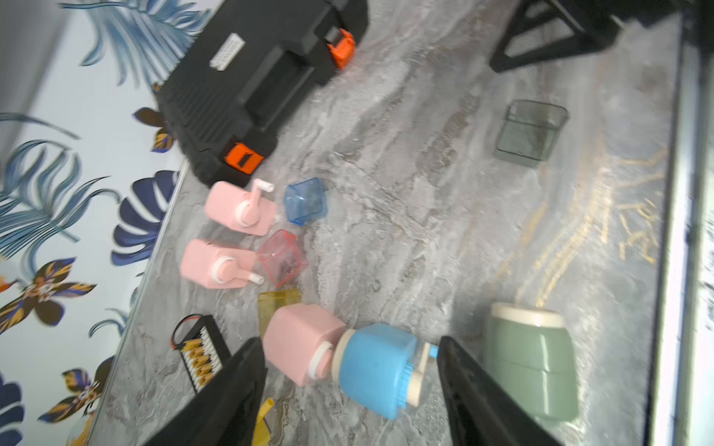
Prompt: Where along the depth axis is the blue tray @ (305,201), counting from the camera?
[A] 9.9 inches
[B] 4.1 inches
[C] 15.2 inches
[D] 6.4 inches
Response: [C]

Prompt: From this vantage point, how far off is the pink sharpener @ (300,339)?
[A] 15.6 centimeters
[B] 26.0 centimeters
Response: [B]

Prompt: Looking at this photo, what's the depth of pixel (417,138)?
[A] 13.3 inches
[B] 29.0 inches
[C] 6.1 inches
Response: [A]

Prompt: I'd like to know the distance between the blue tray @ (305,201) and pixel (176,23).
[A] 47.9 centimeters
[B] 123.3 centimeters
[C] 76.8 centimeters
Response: [A]

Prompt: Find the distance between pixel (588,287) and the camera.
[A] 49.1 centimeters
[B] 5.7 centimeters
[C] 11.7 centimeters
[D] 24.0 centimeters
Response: [D]

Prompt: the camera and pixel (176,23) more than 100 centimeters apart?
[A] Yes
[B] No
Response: [B]

